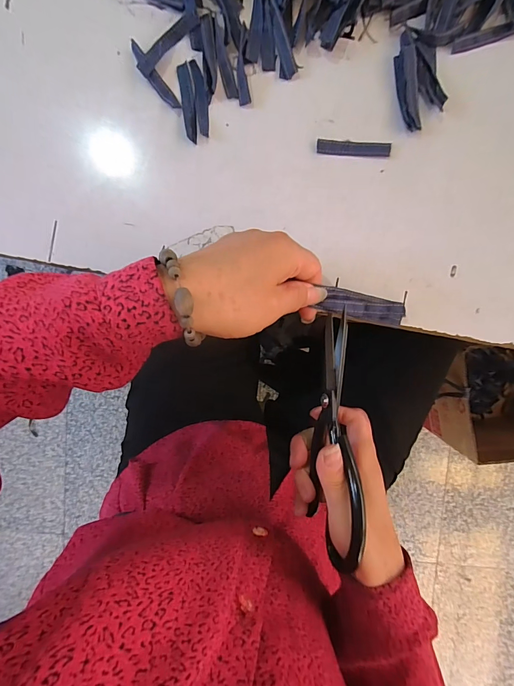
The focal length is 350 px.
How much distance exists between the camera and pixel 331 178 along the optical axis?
280mm

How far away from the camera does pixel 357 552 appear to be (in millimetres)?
232

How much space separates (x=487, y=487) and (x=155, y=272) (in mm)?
1283

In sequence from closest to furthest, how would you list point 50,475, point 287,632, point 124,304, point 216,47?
point 124,304 < point 287,632 < point 216,47 < point 50,475

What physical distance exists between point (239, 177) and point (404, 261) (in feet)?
0.491

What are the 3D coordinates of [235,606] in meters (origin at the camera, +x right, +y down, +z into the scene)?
(-0.014, 0.168, 0.223)

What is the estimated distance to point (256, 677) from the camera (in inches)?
7.58

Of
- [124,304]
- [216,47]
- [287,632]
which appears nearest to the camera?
[124,304]

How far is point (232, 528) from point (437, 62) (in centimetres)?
40.2

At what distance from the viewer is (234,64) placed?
0.271 metres

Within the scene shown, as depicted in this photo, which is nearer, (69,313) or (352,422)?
(69,313)

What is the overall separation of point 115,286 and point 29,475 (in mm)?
1230

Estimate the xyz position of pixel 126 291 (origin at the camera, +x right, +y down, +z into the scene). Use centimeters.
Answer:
(-7.0, -2.7, 18.7)

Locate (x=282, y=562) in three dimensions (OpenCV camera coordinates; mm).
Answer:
(21, 182, 290)

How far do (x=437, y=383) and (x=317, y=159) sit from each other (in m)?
0.412

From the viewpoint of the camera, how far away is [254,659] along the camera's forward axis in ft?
0.655

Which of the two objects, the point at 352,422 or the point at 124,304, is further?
the point at 352,422

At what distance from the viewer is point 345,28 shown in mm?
270

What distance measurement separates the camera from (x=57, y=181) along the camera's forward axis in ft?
0.933

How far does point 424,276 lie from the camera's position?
285mm

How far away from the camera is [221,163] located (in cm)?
28.0

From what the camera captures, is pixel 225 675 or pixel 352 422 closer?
pixel 225 675

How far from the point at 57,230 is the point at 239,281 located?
7.30 inches
